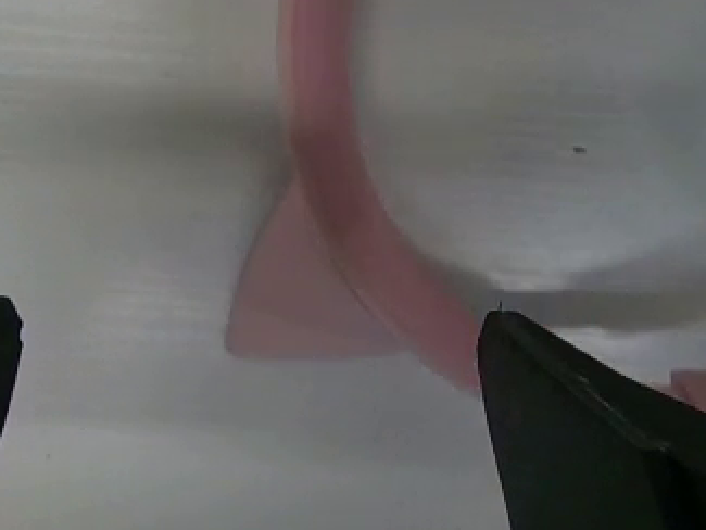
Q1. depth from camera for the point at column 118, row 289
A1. I'd say 21 cm.

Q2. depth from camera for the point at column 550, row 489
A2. I'd say 11 cm.

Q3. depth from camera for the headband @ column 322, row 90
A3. I'd say 19 cm.

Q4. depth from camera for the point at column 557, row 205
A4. I'd say 22 cm.

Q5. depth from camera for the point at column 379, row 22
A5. I'd say 19 cm.

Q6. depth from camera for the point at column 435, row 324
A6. I'd say 21 cm.

